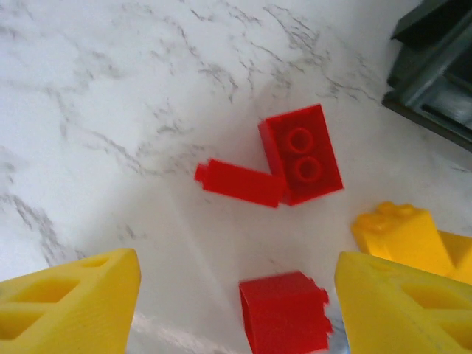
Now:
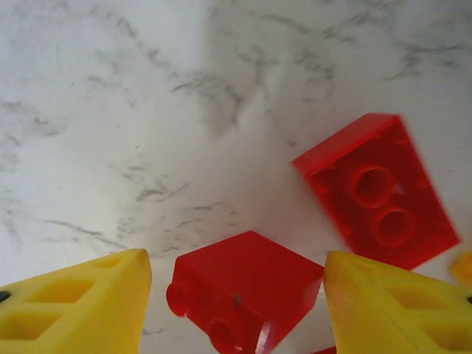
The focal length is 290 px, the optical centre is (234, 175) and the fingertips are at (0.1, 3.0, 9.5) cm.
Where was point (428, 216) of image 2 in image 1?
[328, 167]
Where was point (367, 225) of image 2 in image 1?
[294, 164]
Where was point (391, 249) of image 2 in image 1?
[306, 183]
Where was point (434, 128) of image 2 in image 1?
[343, 132]
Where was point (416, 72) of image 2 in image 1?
[335, 96]
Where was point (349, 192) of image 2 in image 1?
[287, 140]
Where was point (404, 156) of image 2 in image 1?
[320, 127]
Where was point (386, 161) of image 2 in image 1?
[309, 127]
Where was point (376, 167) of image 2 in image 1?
[304, 129]
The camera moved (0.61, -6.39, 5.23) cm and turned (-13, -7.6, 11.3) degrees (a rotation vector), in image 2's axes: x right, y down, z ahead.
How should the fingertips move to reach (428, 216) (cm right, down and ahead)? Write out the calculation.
Match in image 1: (328, 167)
Lens distortion: small
Without the rotation = (328, 167) rotated by (13, 7.6, -11.3) degrees = (367, 73)
Disparity in y = 73 - 216 = -143 px
Pixels from centre = 73 - 175 = -102 px
Depth = (focal length * move down - pixels from centre * move ahead) / disparity = (290 * (-6.39) - (-102) * 5.23) / (-143) = (-1853.1 - (-533.46)) / (-143) = -1319.64 / (-143) = 9.2 cm
Right of the camera = (x - centre x) * depth / focal length = (428 - 234) * 9.2 / 290 = 6.2 cm
Down from the camera = (y - centre y) * depth / focal length = (216 - 175) * 9.2 / 290 = 1.3 cm
From the fingertips = (right, down, depth) - fingertips = (6.2, 1.3, 9.2) - (0.1, 3.0, 9.5) = (6.1, -1.7, -0.3) cm
Between the fingers? no
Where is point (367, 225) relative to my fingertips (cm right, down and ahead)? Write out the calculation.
Match in image 1: (294, 164)
Lens distortion: small
Without the rotation = (294, 164) rotated by (13, 7.6, -11.3) degrees = (328, 78)
Disparity in y = 78 - 225 = -147 px
Pixels from centre = 78 - 175 = -97 px
Depth = (focal length * move down - pixels from centre * move ahead) / disparity = (290 * (-6.39) - (-97) * 5.23) / (-147) = (-1853.1 - (-507.31)) / (-147) = -1345.79 / (-147) = 9.2 cm
Right of the camera = (x - centre x) * depth / focal length = (367 - 234) * 9.2 / 290 = 4.2 cm
Down from the camera = (y - centre y) * depth / focal length = (225 - 175) * 9.2 / 290 = 1.6 cm
From the fingertips = (right, down, depth) - fingertips = (4.2, 1.6, 9.2) - (0.1, 3.0, 9.5) = (4.1, -1.4, -0.3) cm
Between the fingers? maybe
